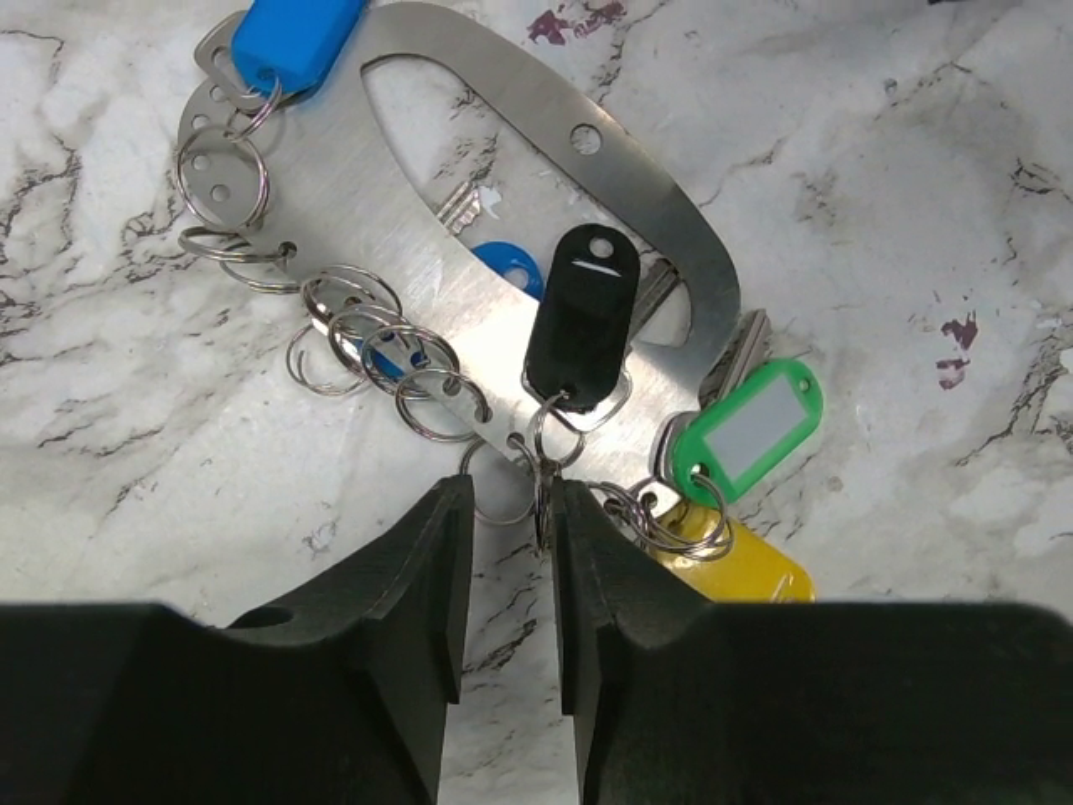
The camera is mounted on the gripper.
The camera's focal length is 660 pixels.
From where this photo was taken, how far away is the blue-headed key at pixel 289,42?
0.152 meters
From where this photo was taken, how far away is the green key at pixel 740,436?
0.163 meters
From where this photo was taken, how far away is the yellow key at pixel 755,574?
0.167 meters
